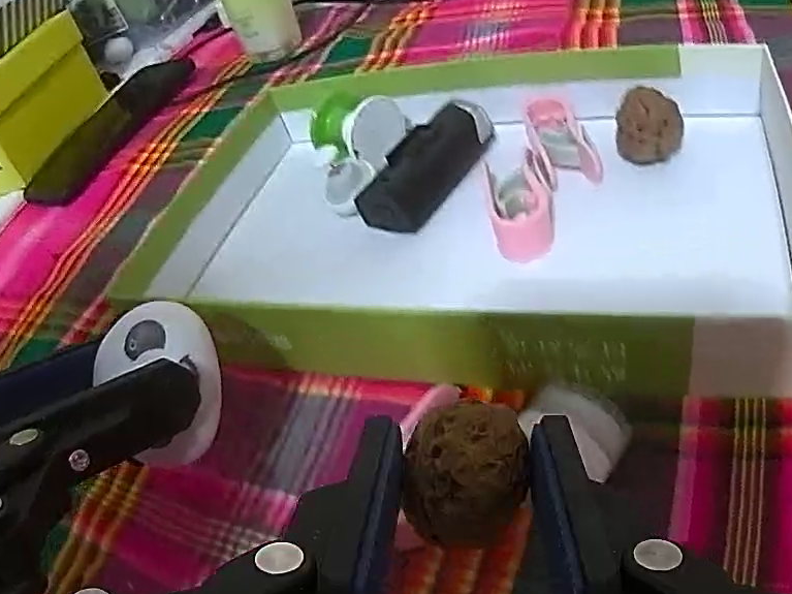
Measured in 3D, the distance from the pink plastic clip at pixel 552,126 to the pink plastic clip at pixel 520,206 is 4.9 cm.
